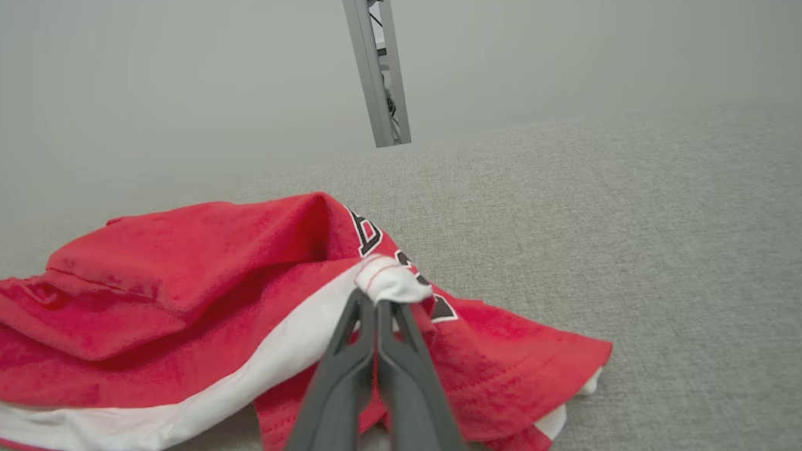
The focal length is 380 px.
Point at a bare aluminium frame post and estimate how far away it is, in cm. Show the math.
Position in the image: (371, 47)
Edges: (354, 51), (396, 45)
Size in pixels = sqrt((396 - 354)**2 + (51 - 45)**2) = 42 px
Real size ~ 6.7 cm
Distance = focal length * real size / size in pixels = 380 * 6.7 / 42 = 60.6 cm
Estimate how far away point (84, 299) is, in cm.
18.6
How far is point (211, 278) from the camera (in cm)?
15.9
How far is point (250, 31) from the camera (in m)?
0.596
